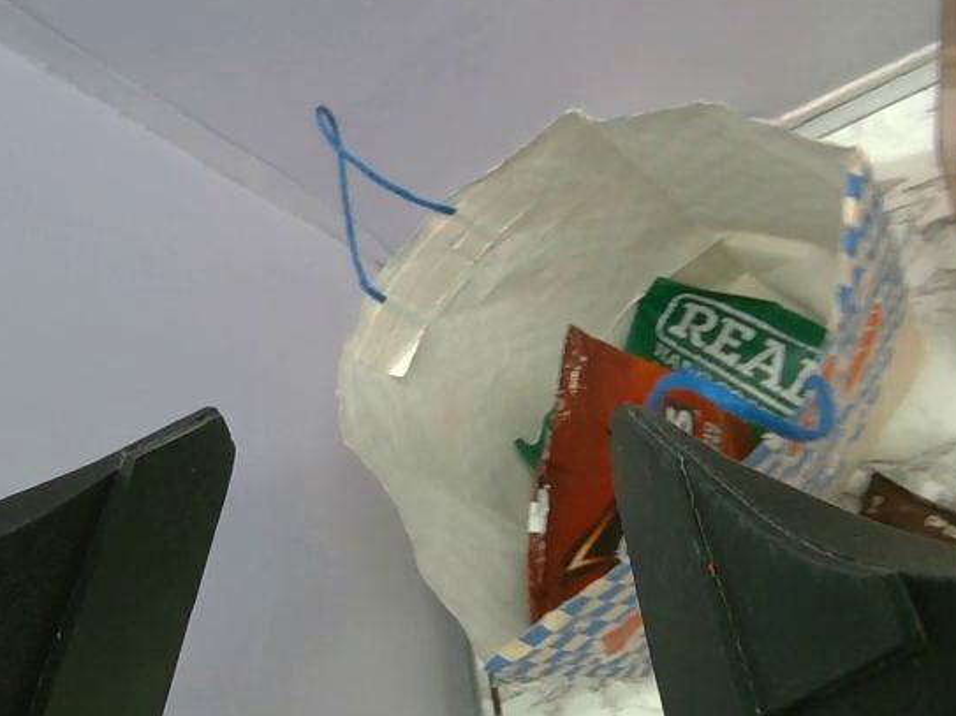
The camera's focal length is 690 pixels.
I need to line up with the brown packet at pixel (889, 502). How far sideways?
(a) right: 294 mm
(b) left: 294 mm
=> (a)
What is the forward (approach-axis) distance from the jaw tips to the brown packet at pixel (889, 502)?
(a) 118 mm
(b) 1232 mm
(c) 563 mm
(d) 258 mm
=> (a)
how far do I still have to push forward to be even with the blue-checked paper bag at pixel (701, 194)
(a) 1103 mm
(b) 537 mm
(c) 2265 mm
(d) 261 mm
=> (d)
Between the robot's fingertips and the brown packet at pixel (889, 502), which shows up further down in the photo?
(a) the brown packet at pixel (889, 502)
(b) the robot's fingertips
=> (a)
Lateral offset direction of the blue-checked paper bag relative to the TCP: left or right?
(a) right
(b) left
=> (a)
